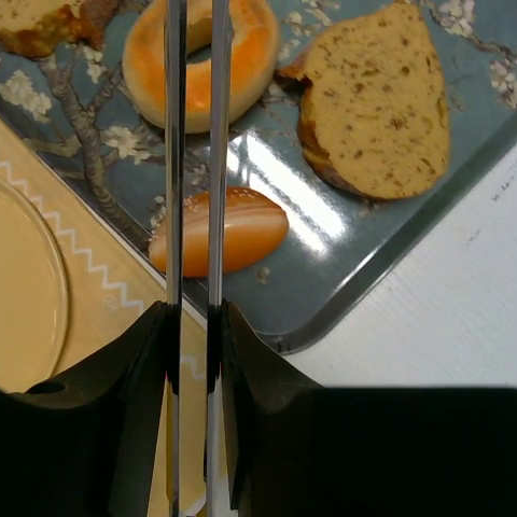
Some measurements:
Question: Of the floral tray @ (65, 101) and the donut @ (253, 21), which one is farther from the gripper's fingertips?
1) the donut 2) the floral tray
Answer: 2

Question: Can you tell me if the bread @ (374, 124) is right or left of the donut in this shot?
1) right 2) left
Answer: 1

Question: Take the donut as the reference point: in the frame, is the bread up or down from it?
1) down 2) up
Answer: 1

